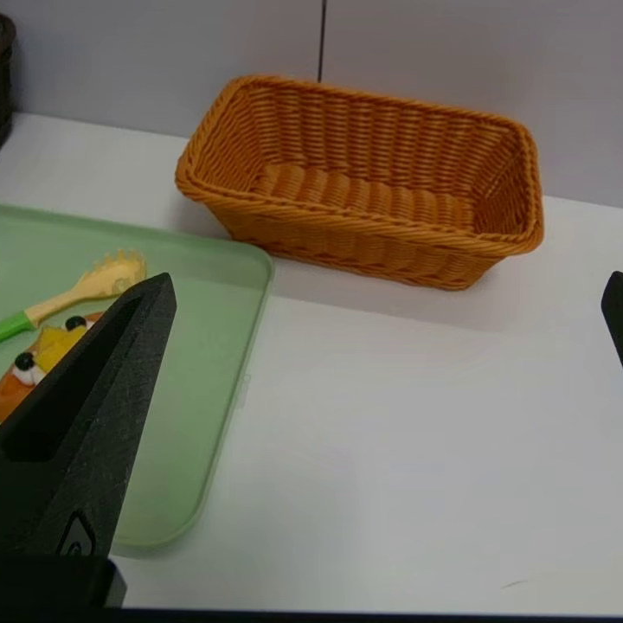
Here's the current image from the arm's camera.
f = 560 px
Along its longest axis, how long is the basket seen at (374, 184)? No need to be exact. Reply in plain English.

Looks like 29 cm.

